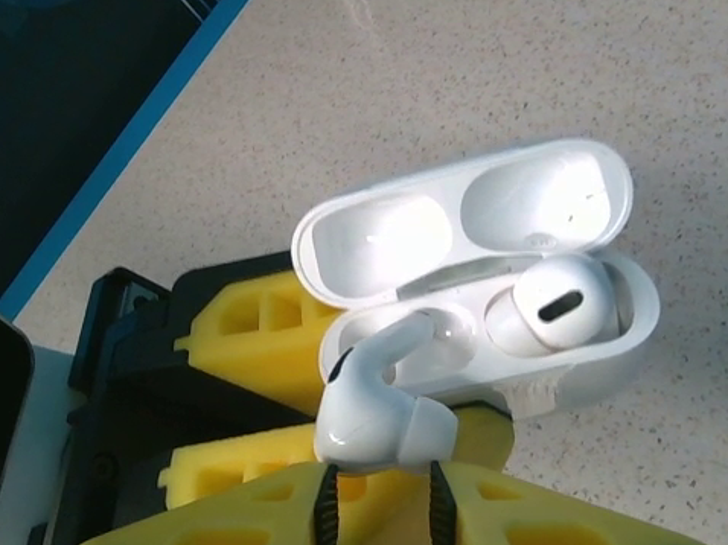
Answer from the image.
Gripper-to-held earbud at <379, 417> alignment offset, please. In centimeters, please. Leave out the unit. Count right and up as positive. (0, 1)
